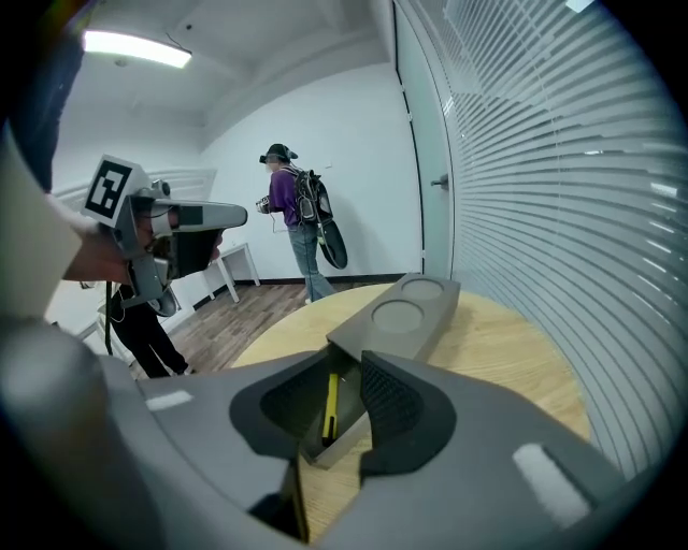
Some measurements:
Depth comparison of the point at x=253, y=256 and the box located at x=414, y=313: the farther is the point at x=253, y=256.
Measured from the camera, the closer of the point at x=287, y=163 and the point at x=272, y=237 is the point at x=287, y=163.
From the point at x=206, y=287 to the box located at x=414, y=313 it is 323 cm.
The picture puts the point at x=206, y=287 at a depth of 229 cm.
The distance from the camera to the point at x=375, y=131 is 124 cm.
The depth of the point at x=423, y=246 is 159 cm.
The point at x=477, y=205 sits 45 cm from the camera.
